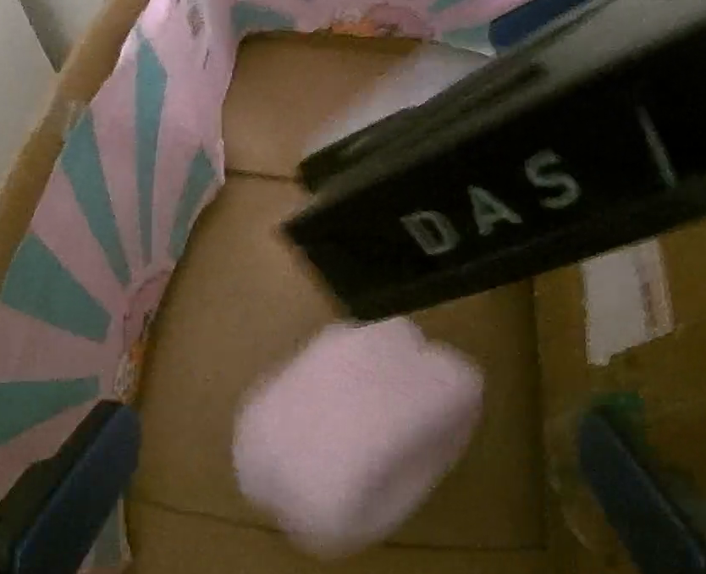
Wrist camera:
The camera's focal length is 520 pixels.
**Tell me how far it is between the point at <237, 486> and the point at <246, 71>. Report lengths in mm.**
196 mm

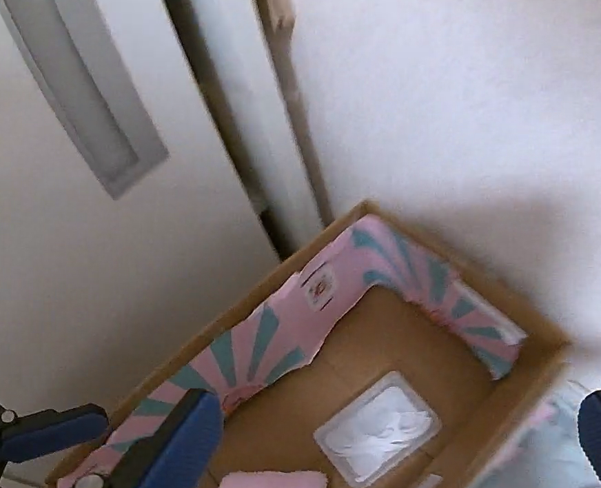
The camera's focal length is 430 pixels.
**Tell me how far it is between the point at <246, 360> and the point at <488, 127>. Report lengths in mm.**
222 mm

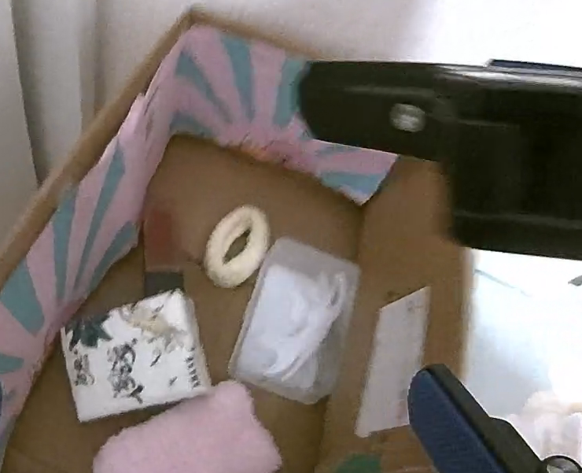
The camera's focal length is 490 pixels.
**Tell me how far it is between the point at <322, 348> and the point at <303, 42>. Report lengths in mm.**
185 mm

